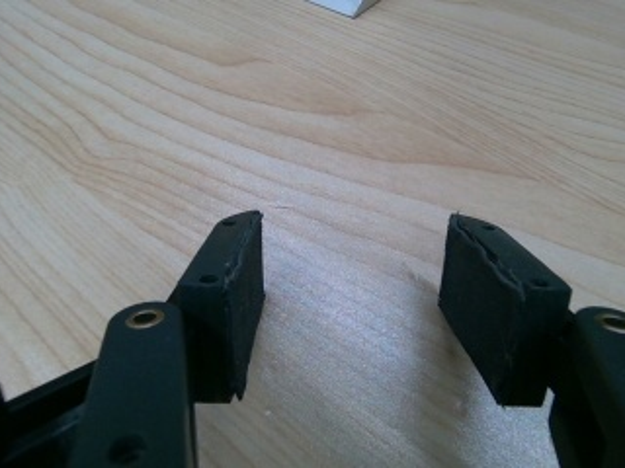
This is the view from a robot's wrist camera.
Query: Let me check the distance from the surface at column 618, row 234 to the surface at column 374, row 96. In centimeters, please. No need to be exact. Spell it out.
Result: Nine centimetres.
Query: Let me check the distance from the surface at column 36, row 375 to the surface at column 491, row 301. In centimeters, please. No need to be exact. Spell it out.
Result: Ten centimetres.
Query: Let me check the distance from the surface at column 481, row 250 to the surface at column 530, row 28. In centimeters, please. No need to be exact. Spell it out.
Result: Sixteen centimetres.
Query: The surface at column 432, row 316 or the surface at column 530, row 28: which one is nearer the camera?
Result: The surface at column 432, row 316.
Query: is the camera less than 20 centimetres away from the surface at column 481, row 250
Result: Yes.
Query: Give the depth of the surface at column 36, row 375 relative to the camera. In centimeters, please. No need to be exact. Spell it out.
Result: Ten centimetres.
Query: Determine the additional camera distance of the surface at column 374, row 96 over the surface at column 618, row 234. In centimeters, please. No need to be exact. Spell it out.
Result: Four centimetres.
